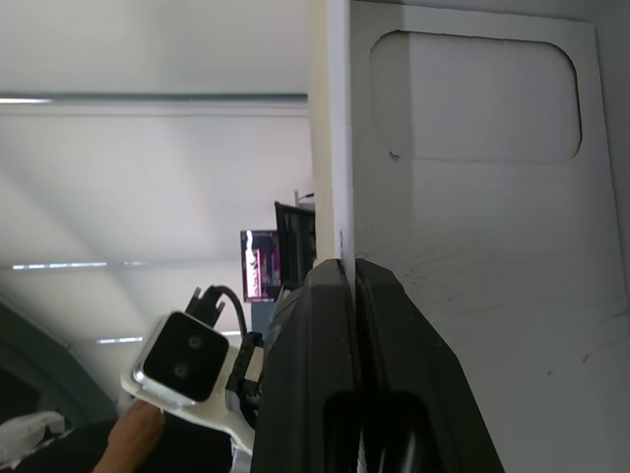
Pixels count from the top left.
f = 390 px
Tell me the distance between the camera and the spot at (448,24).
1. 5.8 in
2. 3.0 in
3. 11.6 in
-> 1.
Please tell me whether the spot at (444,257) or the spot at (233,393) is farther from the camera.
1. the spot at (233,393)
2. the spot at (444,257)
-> 1.
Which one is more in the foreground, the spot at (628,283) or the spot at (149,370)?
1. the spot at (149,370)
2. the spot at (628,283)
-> 2.
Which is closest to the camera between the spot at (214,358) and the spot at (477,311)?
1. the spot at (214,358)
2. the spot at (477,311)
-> 2.
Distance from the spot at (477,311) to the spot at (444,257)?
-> 0.9 in
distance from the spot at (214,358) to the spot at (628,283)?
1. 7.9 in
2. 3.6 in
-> 1.
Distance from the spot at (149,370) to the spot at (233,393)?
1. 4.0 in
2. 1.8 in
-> 2.
